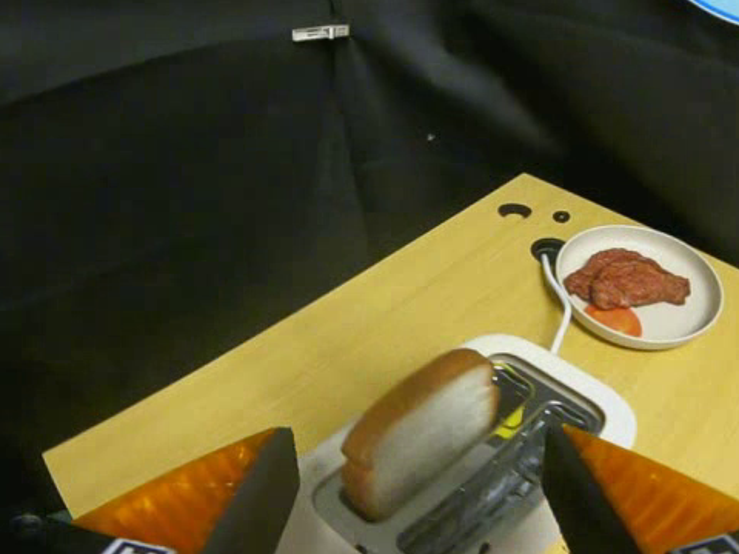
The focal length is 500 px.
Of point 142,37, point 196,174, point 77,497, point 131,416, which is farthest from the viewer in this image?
point 196,174

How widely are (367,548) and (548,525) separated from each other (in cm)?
8.3

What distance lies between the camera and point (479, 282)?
557 mm

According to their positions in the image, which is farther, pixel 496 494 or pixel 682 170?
pixel 682 170

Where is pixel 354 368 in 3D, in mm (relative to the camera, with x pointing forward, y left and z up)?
(477, 15, -101)

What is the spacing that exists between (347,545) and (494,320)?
346 mm

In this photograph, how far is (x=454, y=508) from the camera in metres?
0.21

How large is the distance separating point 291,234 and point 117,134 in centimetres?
38.0

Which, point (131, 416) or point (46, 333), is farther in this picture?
point (46, 333)

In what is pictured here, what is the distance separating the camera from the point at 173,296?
2.555ft

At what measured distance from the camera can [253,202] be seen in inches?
31.90

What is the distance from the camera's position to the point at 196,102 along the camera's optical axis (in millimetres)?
666

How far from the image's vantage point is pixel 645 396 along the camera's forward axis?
1.313 feet

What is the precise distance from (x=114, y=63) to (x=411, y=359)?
1.836 ft

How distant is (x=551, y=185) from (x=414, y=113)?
0.973 ft

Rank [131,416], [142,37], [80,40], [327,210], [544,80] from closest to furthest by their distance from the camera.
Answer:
[131,416] → [80,40] → [142,37] → [544,80] → [327,210]

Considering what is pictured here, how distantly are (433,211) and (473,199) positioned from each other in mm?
92

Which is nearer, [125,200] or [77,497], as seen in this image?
[77,497]

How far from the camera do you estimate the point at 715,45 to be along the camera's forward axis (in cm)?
42.6

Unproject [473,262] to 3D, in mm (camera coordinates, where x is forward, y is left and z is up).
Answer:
(585, -122, 19)

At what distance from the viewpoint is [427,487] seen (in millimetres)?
218

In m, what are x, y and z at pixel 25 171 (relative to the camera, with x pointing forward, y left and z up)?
(0.529, 0.451, 0.143)

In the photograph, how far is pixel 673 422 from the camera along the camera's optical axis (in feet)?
1.22
